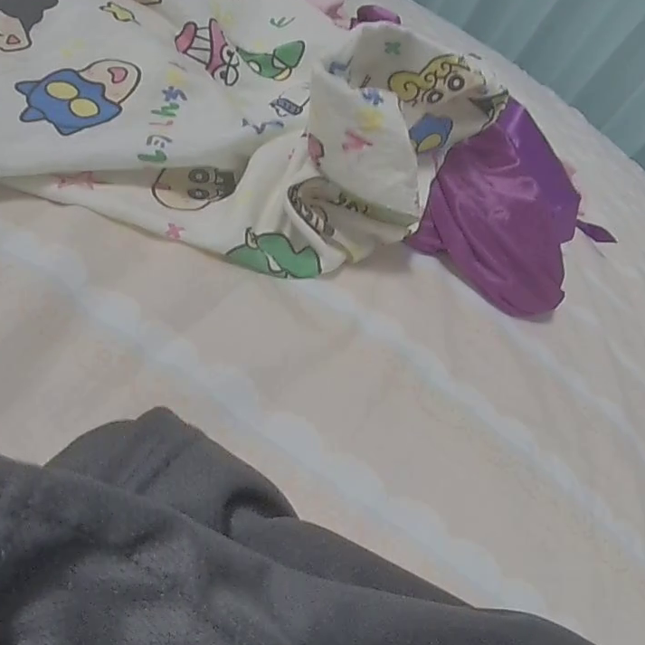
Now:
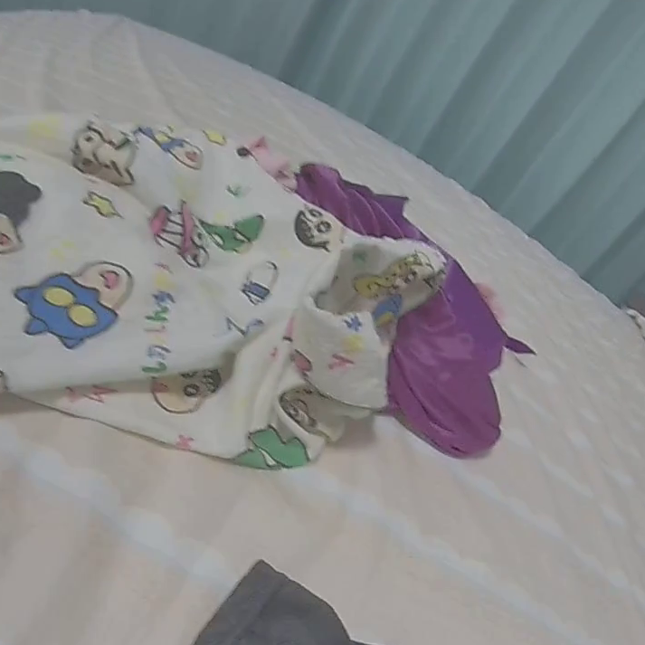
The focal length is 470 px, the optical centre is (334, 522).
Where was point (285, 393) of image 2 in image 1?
[296, 190]
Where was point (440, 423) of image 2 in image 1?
[490, 267]
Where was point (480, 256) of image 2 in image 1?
[568, 151]
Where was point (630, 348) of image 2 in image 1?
out of view
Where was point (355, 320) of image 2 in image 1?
[374, 95]
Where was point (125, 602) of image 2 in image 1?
[66, 377]
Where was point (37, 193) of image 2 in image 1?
[53, 1]
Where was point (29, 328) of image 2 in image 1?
[25, 116]
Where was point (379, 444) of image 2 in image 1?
[413, 277]
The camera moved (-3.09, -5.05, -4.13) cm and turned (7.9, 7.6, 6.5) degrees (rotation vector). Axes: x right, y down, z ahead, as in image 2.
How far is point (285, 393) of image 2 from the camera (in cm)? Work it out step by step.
Same point in image 1: (296, 190)
Lens distortion: too large to triangulate
Estimated depth ≈ 23.9 cm
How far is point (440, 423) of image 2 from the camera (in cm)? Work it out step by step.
Same point in image 1: (490, 267)
Lens distortion: too large to triangulate
Estimated depth ≈ 30.5 cm
